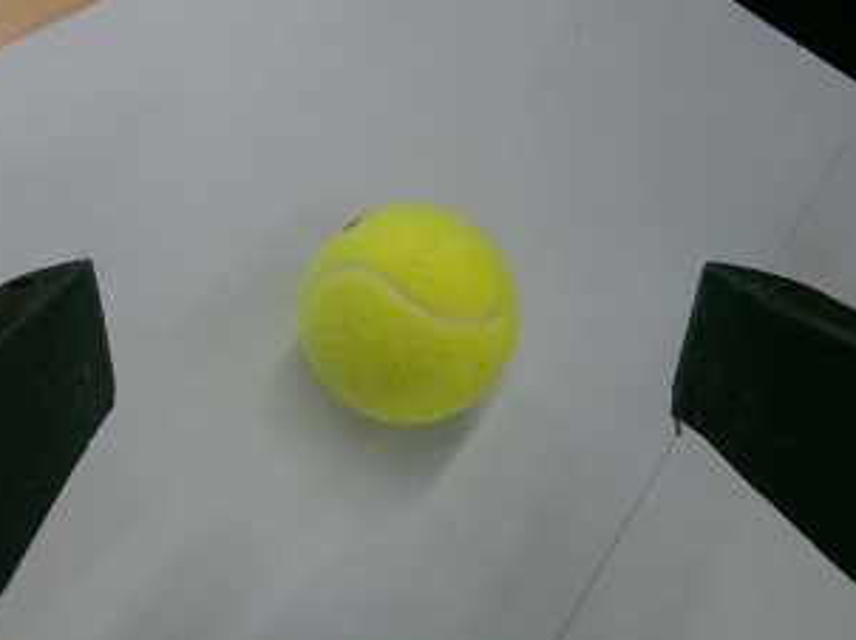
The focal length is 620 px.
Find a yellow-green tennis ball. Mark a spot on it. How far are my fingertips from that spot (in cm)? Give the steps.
Where the fingertips would meet: at (381, 313), depth ≈ 10.8 cm
Yellow-green tennis ball: at (409, 318), depth ≈ 16.2 cm
Forward = object depth - fingertip depth = 16.2 - 10.8 = 5.4 cm
Right of the fingertips ≈ 1.0 cm
Down from the fingertips ≈ -0.1 cm
Straight-line distance = sqrt(forward^2 + right^2 + down^2) = sqrt(5.4^2 + 1.0^2 + (-0.1)^2) = 5.5 cm
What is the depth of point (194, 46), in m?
0.26
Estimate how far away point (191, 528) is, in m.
0.18
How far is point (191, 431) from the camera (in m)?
0.19
